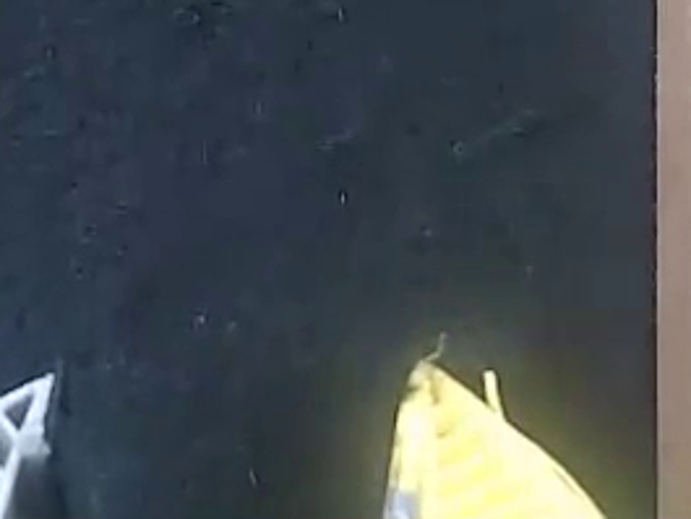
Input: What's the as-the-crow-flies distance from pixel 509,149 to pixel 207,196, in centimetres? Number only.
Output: 5.5
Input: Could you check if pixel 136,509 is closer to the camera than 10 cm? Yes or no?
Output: No
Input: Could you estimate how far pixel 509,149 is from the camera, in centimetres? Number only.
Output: 21.5
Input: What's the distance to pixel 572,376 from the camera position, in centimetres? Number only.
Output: 19.6
